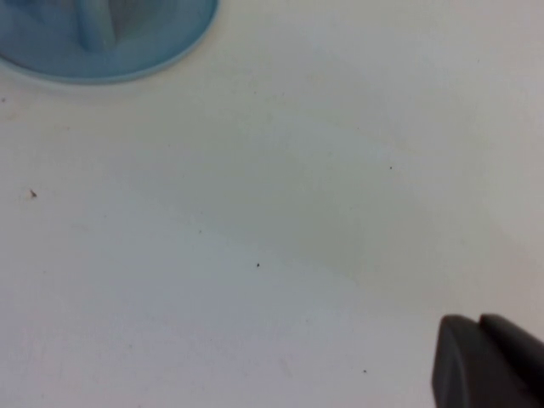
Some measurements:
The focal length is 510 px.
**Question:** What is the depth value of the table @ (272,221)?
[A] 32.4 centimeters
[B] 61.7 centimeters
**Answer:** A

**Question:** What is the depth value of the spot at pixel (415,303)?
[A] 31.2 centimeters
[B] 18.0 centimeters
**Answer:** A

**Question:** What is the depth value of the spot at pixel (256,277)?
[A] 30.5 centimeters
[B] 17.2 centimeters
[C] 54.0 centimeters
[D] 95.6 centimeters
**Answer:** A

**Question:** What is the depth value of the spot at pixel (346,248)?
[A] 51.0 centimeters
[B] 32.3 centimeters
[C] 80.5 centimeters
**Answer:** B

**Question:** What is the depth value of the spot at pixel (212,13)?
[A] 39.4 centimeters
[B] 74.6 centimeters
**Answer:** A

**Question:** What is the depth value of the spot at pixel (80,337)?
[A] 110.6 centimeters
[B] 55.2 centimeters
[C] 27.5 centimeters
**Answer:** C

